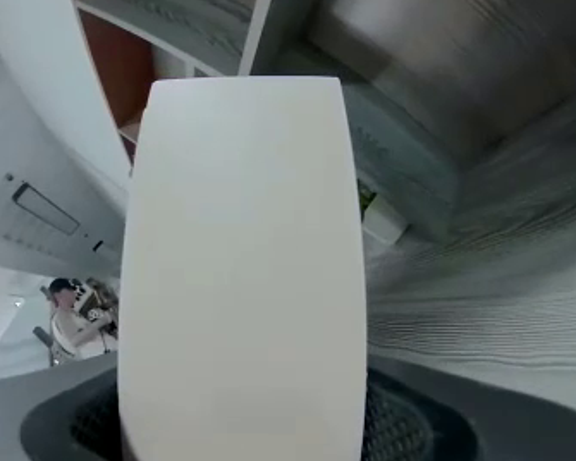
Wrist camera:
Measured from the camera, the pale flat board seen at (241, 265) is seventy-seven millimetres away.
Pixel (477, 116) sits two hundred sixty-one millimetres from the camera.
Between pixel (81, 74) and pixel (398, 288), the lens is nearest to pixel (398, 288).
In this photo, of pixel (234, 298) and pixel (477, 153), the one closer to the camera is pixel (234, 298).
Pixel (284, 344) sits seventy-four millimetres from the camera.
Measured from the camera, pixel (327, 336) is seventy-six millimetres away.
